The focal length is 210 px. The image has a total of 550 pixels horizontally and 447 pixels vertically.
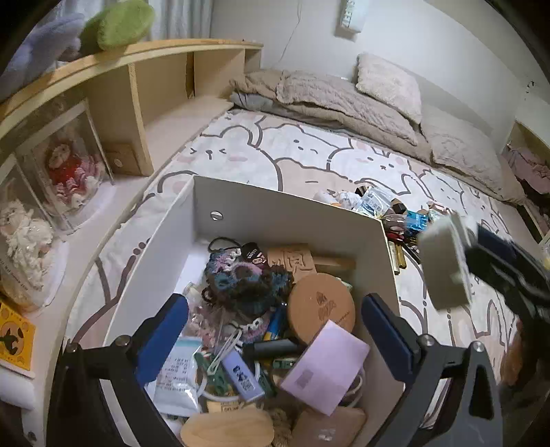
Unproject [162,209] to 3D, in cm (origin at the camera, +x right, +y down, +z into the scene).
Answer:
(-20.0, -4.8, 34.4)

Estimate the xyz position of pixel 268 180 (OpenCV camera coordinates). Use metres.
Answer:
(-0.009, -0.125, 0.471)

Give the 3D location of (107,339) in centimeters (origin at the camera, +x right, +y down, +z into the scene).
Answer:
(-13.0, 8.2, 11.3)

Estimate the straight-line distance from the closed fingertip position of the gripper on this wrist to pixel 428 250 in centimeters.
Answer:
9.4

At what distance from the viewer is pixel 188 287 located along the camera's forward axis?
0.262m

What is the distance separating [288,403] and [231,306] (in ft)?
0.444

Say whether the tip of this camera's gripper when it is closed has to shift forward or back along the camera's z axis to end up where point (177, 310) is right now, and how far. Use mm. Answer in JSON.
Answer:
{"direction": "back", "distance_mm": 33}

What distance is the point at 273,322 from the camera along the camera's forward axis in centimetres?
23.7

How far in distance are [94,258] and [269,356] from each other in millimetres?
310

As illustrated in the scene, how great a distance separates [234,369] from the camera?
191 mm

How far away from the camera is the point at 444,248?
7.5 cm

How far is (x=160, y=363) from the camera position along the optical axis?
0.239ft

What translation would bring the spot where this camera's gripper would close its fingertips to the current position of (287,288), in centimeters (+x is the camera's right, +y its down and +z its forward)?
(1.7, 2.4, 10.1)

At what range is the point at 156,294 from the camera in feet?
0.671

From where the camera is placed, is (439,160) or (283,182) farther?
(439,160)

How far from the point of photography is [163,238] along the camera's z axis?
0.204m

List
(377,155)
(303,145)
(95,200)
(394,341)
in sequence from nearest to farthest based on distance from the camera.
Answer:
(394,341) → (95,200) → (303,145) → (377,155)

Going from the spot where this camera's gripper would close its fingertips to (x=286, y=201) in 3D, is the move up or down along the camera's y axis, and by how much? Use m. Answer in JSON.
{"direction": "up", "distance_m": 0.077}

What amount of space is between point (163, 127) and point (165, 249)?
0.547 meters

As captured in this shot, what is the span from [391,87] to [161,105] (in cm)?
102.4

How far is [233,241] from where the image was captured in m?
0.327

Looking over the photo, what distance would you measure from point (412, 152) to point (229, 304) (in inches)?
38.12

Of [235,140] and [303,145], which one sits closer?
[235,140]

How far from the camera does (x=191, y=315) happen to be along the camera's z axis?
0.740 ft

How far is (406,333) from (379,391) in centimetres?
15.6

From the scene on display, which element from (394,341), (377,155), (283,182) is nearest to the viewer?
(394,341)

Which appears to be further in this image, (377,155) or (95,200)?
(377,155)
